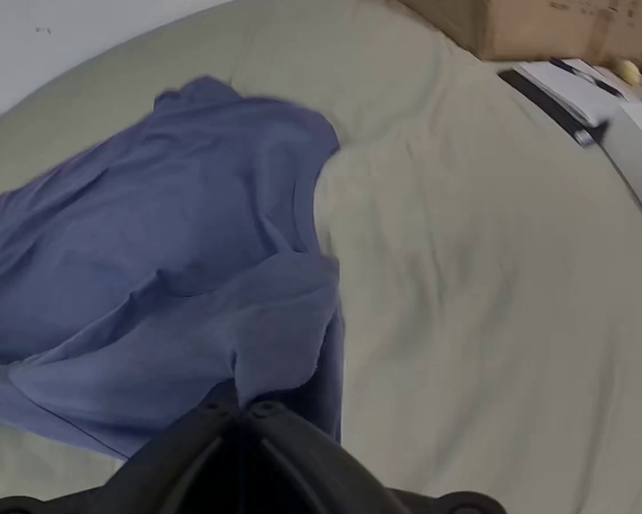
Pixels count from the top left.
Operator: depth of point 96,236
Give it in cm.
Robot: 28.3
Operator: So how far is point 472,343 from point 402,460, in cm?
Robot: 9.2
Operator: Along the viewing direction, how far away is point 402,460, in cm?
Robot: 18.5
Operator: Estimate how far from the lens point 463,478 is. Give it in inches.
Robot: 6.9
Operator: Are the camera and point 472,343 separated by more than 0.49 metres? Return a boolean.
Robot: false
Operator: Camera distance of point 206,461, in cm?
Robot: 6.5
